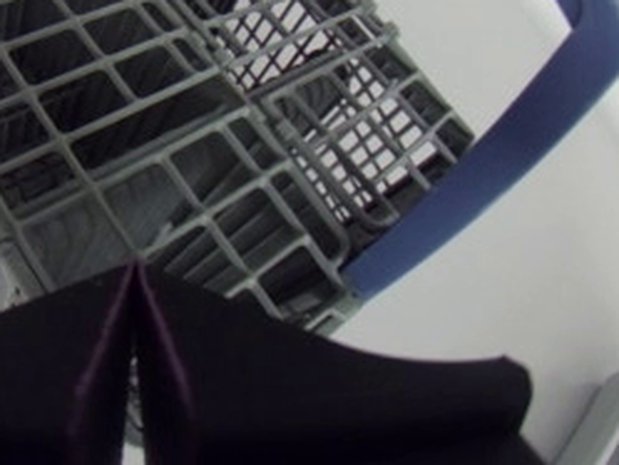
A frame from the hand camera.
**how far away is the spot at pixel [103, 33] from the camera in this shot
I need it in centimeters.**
Somewhere near 12.3 cm.

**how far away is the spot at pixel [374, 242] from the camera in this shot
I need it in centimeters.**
Somewhere near 13.7 cm.

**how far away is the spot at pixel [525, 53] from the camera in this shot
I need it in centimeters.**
Somewhere near 51.8 cm.

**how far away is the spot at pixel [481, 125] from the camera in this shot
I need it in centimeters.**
Somewhere near 41.6 cm.

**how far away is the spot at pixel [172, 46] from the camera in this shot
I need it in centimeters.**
Somewhere near 12.5 cm.

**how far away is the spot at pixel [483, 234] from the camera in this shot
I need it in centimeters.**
Somewhere near 36.7 cm.

